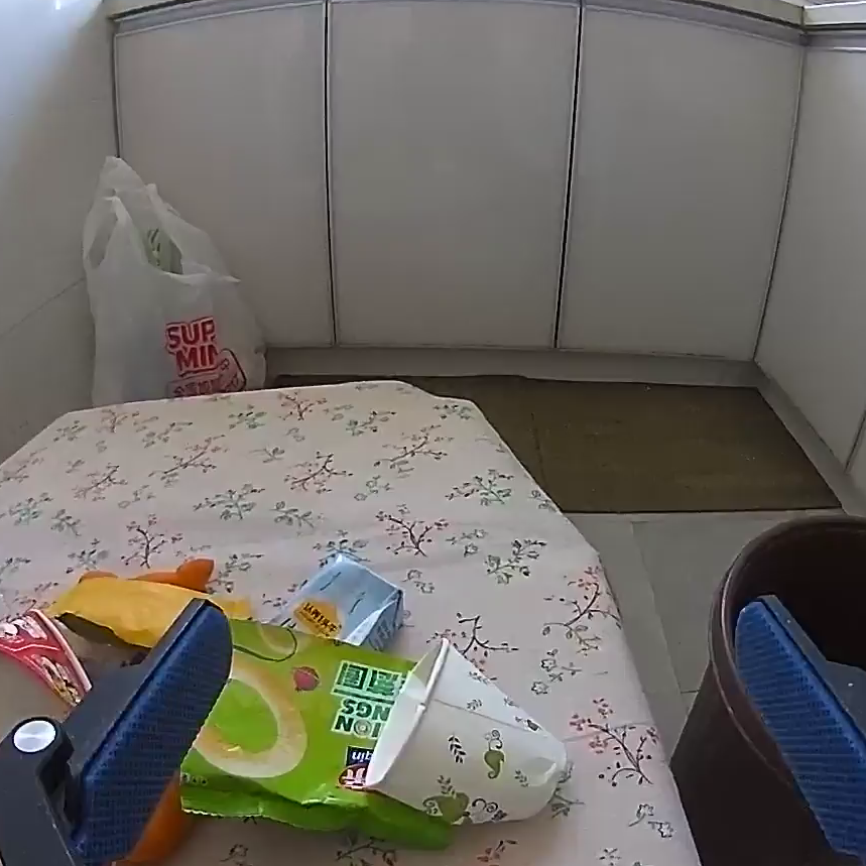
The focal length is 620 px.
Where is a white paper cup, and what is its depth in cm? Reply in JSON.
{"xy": [456, 751], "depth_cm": 25.0}
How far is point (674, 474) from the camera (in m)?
0.974
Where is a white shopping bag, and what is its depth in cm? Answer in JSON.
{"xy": [175, 328], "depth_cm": 88.0}
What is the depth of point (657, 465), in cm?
99.6
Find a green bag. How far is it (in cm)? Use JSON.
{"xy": [298, 715], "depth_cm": 27.0}
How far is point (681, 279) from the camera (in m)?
1.082
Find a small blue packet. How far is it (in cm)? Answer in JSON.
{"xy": [349, 605], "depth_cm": 35.5}
